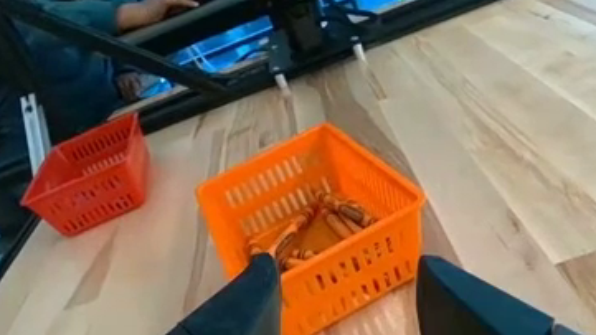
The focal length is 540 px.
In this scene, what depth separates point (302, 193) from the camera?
0.415 metres

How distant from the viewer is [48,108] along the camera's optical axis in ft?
2.343

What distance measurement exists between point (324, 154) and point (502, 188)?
0.132 metres

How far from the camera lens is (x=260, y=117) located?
632 mm

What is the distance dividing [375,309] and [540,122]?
0.689ft

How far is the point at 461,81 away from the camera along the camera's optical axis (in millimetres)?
523

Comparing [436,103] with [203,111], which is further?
[203,111]

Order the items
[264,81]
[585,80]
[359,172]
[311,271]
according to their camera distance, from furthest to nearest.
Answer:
[264,81]
[585,80]
[359,172]
[311,271]

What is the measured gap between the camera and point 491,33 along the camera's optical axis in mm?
597

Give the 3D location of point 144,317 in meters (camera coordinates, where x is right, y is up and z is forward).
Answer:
(-0.110, -0.108, 0.381)

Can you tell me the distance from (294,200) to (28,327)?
23.8 centimetres

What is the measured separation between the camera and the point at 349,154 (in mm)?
373

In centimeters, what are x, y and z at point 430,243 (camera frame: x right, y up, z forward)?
(8.4, -4.9, 33.8)

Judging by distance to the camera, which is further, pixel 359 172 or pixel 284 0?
pixel 284 0

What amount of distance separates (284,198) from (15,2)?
1.536 ft

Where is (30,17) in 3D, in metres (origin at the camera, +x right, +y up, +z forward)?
(-0.327, 0.183, 0.662)

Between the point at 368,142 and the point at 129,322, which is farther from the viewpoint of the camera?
the point at 368,142

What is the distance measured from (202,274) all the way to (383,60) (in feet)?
1.214

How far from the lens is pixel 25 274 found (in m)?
0.511

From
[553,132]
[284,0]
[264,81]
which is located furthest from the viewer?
[264,81]

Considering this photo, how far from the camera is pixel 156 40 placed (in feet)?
3.558

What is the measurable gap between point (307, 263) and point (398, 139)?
0.228 m

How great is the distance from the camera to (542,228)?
31.2 cm
